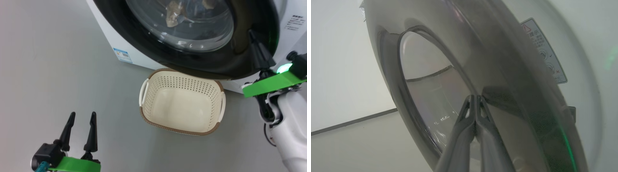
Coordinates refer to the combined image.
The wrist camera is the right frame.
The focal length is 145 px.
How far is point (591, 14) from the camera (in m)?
0.11
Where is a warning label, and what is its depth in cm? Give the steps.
Pixel: (544, 49)
Opposite edges: (526, 20), (565, 82)
Apparent size = sqrt((565 - 526)**2 + (82 - 20)**2) = 73 px
Actual size ~ 8.6 cm
Distance = focal length * actual size / apparent size = 145 * 8.6 / 73 = 17.1 cm
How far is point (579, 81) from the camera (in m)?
0.15
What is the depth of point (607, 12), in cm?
10.7
